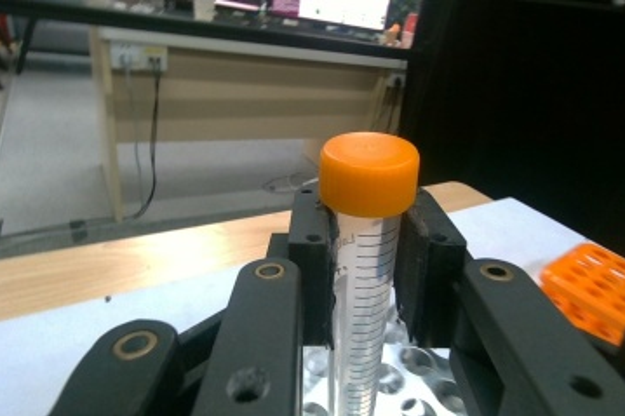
- how far away is the orange cap from the camera in this shot
(Unit: metres) No need to be exact. Just the number.
= 0.08
- i wonder if the orange cap is wider than 0.06 meters
= no
